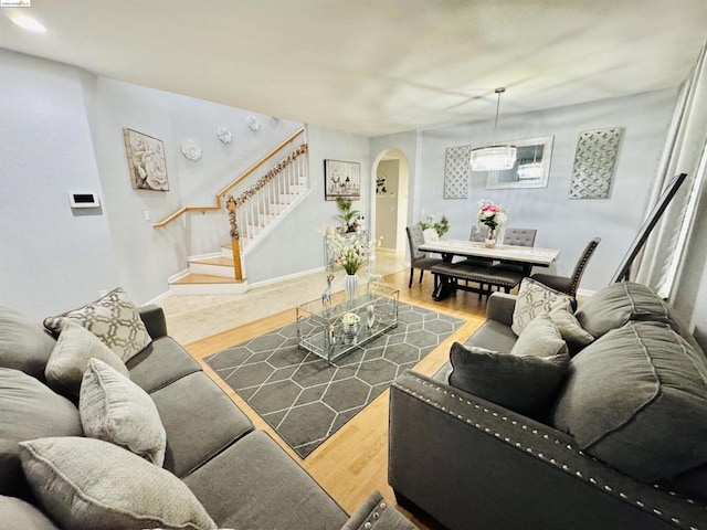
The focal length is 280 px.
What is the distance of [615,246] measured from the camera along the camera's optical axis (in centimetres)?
384

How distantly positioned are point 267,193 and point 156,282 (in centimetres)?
221

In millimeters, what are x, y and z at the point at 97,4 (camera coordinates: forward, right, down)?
(1798, -1635, -1664)

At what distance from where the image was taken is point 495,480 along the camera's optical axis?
0.93 metres

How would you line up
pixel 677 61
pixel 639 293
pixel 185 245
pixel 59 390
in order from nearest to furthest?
pixel 59 390
pixel 639 293
pixel 677 61
pixel 185 245

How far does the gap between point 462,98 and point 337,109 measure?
1697 millimetres

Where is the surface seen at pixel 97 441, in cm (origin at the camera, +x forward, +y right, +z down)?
(73, -66, 46)

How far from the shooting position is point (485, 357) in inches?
40.5

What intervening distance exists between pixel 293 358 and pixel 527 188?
4.26 meters

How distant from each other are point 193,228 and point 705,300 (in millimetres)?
5843

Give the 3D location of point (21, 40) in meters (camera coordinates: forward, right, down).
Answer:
(2.17, -2.56, -1.74)

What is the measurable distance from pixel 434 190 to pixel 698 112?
348cm

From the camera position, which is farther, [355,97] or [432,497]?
[355,97]

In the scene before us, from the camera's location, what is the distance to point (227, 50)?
2.41 m

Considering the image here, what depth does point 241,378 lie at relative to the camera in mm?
2244

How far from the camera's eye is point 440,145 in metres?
5.19

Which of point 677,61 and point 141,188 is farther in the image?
point 141,188

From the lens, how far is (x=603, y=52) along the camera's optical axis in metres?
2.43

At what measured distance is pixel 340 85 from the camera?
10.4 feet

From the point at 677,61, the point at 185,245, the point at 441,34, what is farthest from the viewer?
the point at 185,245

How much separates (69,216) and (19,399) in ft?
8.62

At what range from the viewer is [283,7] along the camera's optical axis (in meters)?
1.85

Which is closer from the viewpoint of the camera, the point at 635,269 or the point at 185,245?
the point at 635,269
